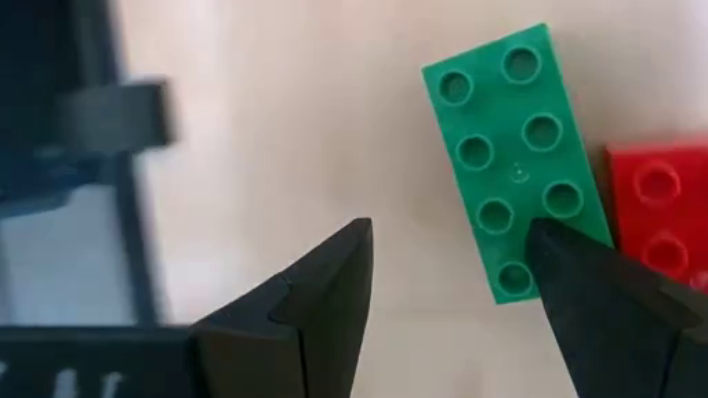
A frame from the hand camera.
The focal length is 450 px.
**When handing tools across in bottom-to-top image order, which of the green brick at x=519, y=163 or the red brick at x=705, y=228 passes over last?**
the green brick

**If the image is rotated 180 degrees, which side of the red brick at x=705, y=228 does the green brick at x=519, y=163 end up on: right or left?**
right

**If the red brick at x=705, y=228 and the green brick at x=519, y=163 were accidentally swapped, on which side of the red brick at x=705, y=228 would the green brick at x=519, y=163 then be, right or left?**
right

